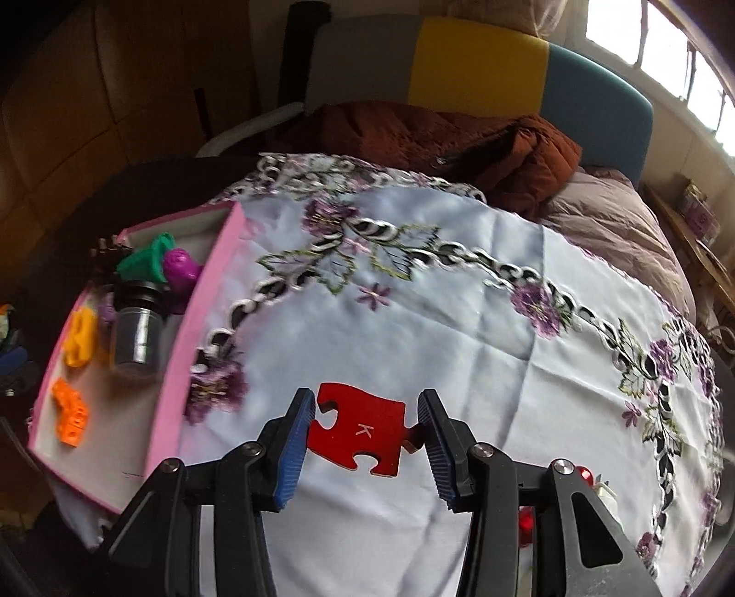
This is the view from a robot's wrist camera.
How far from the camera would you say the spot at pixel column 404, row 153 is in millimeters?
around 488 mm
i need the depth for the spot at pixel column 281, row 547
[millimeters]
around 118 mm
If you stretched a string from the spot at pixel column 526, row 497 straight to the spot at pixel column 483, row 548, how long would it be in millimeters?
around 33 mm
